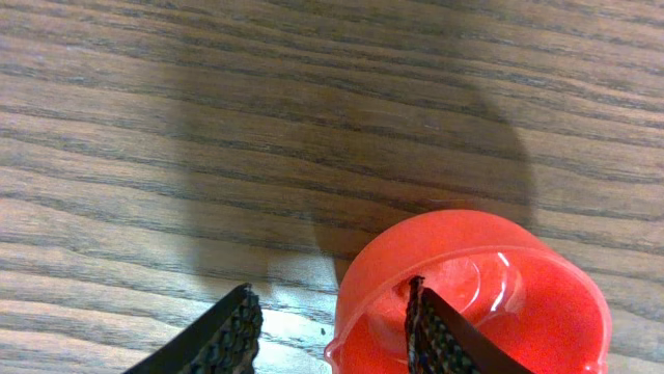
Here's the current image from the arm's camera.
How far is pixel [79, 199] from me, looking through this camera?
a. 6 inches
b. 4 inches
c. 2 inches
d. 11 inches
b
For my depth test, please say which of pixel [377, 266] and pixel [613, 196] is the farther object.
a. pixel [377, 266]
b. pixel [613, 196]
b
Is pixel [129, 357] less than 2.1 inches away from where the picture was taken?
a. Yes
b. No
b
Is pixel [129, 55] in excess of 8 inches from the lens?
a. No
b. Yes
a
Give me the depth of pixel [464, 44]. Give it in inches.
4 inches
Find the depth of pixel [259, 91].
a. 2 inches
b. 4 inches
b
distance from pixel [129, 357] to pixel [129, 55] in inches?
4 inches
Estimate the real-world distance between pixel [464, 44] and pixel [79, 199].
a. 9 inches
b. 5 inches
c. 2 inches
b
